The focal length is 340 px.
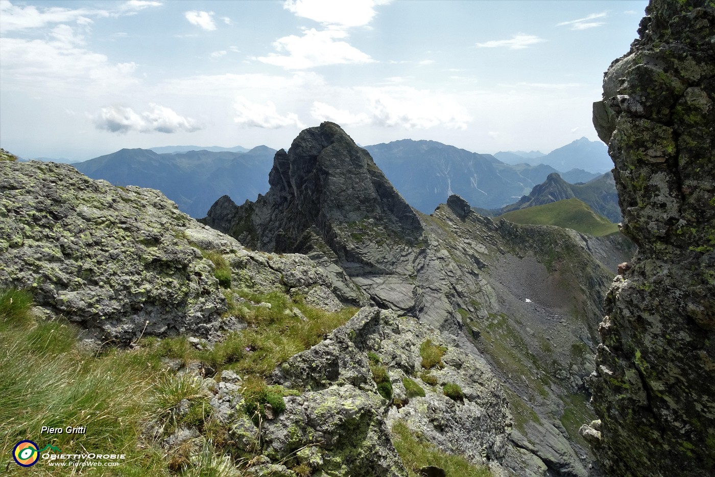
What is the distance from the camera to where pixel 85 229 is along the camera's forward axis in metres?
12.8

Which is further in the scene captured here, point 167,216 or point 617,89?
point 167,216

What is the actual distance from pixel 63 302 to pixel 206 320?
4.51 metres

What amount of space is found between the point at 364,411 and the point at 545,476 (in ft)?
91.5

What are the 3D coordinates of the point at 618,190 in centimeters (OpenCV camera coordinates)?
(1034, -188, 1366)

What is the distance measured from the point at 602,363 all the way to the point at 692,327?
361cm

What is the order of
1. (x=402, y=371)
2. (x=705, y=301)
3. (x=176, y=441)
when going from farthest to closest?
1. (x=402, y=371)
2. (x=705, y=301)
3. (x=176, y=441)

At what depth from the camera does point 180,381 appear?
9109mm

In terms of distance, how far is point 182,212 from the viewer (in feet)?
73.6

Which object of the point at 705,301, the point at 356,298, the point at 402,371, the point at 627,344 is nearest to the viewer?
the point at 705,301

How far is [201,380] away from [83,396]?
308 centimetres

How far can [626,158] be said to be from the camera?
1186 centimetres

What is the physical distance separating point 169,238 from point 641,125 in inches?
730

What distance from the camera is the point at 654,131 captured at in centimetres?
1124

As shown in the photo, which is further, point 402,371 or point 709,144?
point 402,371

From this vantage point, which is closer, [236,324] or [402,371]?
[236,324]

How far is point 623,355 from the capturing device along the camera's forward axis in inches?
493

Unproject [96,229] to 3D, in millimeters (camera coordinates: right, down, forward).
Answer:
(-9912, -329, 13078)

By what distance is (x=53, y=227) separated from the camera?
12.1m

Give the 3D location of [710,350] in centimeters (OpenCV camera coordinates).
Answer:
(1038, 329, 1013)

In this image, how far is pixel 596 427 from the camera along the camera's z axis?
48.3 ft

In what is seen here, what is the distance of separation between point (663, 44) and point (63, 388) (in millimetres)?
18953

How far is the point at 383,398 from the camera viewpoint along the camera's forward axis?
1340cm
